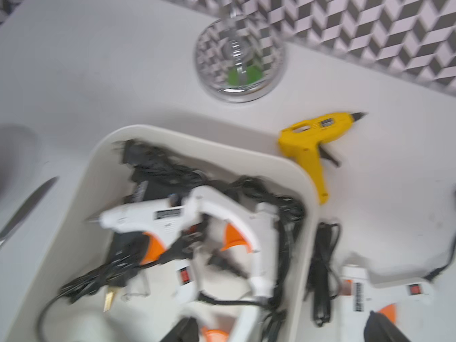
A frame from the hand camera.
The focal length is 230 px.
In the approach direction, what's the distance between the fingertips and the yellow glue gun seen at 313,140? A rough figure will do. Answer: 10in
